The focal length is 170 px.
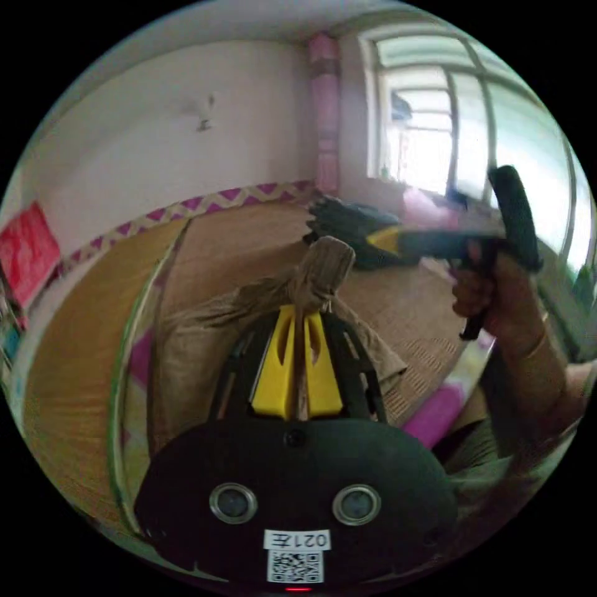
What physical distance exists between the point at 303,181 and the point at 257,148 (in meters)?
0.784

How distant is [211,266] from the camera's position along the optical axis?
723 millimetres

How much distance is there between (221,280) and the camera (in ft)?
2.091

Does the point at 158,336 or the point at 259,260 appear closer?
the point at 158,336

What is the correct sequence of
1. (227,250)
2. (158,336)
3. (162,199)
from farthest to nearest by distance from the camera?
(162,199)
(227,250)
(158,336)

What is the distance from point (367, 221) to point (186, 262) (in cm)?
87.9

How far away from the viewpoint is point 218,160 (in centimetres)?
153.4

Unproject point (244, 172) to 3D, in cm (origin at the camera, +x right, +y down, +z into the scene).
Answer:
(-72.4, -163.4, 176.5)

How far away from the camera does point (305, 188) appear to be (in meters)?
2.202

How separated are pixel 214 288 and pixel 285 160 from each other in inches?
87.18

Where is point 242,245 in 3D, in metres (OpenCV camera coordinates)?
(-0.329, -0.318, 0.895)

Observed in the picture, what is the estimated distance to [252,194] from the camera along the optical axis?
197.8cm

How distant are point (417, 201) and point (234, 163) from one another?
6.652ft

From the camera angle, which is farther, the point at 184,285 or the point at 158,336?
the point at 184,285

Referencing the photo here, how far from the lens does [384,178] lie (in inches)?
59.39

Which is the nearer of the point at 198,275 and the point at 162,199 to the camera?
the point at 198,275

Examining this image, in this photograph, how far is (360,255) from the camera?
27.29 inches

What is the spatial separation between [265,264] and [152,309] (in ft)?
1.596

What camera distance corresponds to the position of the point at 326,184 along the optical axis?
1970 mm

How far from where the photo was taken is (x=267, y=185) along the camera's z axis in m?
1.977

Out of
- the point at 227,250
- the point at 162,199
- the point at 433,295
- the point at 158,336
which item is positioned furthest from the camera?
the point at 162,199

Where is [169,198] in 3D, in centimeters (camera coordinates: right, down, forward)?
(-161.2, -127.2, 153.1)

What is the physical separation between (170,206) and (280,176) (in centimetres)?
145.6
